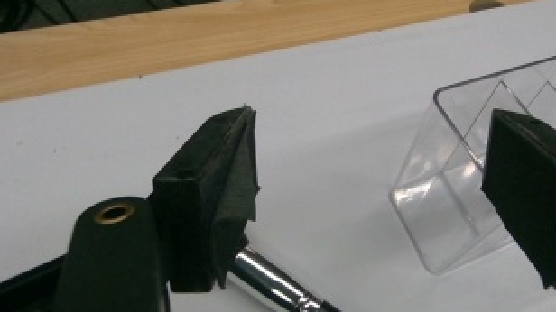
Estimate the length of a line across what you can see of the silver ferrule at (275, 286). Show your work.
Real size ≈ 1.7 cm
Endpoints: (265, 301), (285, 273)
Size in the image = √((285 − 265)² + (301 − 273)²) = 34 px
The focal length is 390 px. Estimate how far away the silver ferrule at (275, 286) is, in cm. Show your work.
Distance = focal length × real size / size in the image = 390 × 1.7 / 34 = 19.5 cm
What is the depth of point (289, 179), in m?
0.257
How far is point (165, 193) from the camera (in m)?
0.068
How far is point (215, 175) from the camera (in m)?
0.074
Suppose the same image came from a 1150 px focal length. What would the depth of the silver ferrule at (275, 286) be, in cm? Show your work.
Distance = focal length × real size / size in the image = 1150 × 1.7 / 34 = 57.5 cm
